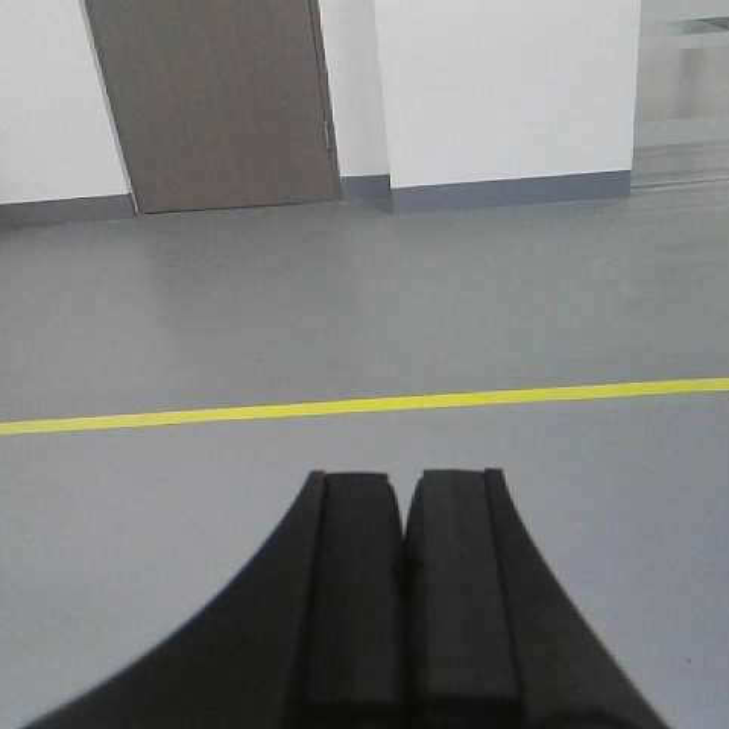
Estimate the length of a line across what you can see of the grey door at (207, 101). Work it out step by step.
Real span ≈ 88.3 cm
Edge pixels: (111, 107), (328, 94)
Span in pixels = √((328 − 111)² + (107 − 94)²) = 217 px
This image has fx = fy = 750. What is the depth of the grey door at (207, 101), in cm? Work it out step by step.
Depth = focal length × real span ÷ span in pixels = 750 × 88.3 ÷ 217 = 305.2 cm
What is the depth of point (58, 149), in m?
3.125
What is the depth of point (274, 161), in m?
3.125
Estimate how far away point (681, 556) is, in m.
1.256
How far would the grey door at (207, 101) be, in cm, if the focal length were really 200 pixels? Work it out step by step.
Depth = focal length × real span ÷ span in pixels = 200 × 88.3 ÷ 217 = 81.4 cm
